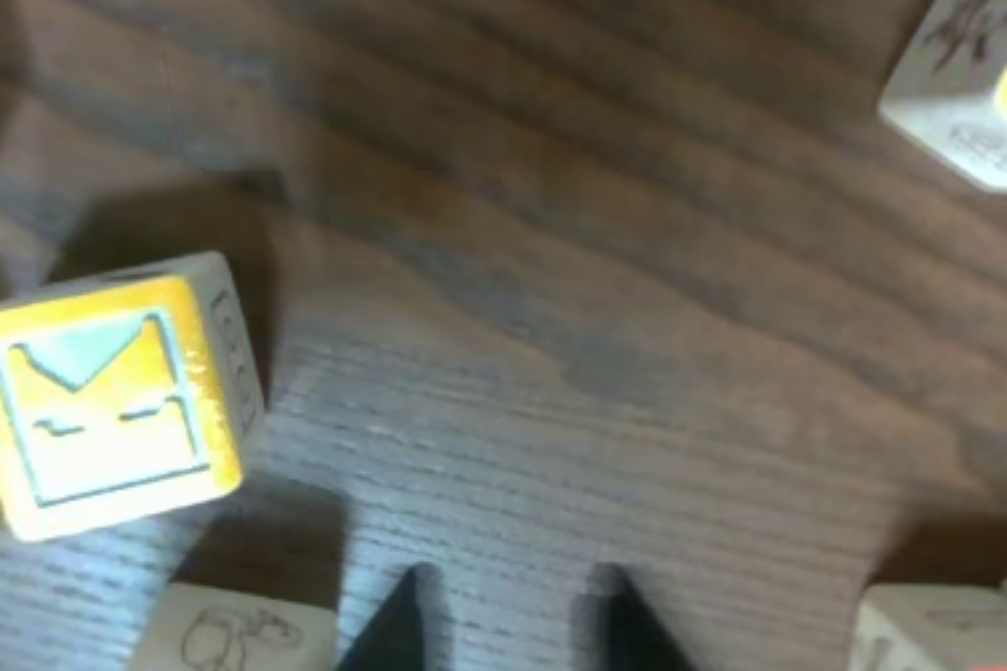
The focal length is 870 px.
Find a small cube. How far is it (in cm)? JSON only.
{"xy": [107, 371], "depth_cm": 10.9}
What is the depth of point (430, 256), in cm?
14.4
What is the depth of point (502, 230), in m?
0.14
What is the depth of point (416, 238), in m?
0.14
